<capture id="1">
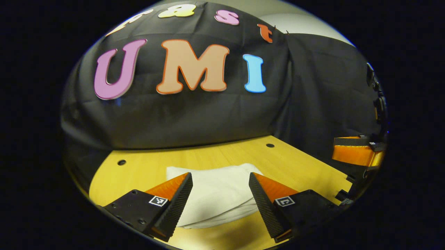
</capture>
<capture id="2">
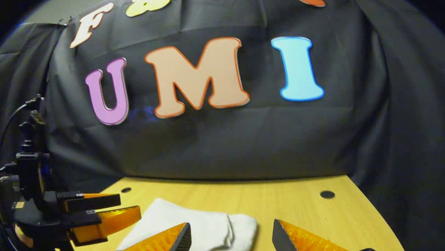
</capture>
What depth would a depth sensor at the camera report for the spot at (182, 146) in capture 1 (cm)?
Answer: 56.9 cm
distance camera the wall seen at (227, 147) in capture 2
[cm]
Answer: 65.7 cm
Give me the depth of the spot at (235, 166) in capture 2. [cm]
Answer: 66.5 cm
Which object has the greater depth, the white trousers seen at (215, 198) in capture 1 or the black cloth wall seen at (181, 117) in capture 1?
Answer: the black cloth wall
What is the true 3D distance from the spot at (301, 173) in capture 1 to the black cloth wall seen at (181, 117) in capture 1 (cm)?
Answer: 62.8 cm
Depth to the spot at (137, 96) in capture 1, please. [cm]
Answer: 34.9 cm
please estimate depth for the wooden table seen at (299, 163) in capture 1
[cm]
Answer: 43.9 cm
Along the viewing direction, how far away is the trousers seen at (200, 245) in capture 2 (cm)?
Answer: 31.0 cm
